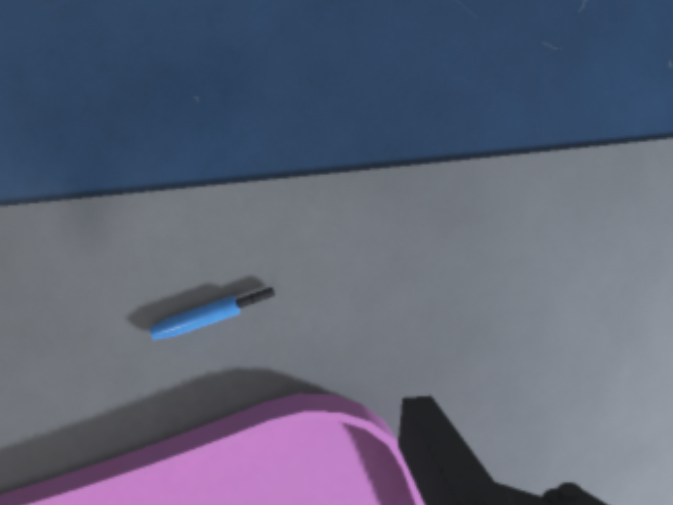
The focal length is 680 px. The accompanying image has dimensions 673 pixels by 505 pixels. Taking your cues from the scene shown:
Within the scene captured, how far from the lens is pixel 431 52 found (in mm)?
238

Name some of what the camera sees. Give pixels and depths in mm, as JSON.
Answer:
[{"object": "plug", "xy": [206, 315], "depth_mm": 235}]

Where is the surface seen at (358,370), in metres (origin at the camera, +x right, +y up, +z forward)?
(0.009, -0.045, 0.258)

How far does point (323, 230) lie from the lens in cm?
24.3

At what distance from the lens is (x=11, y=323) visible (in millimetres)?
229

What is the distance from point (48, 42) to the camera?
211 mm

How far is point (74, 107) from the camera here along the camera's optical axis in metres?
0.218

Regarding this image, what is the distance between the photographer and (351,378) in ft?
0.848

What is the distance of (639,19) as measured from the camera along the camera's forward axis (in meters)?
0.251

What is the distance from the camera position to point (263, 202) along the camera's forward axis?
0.236 meters
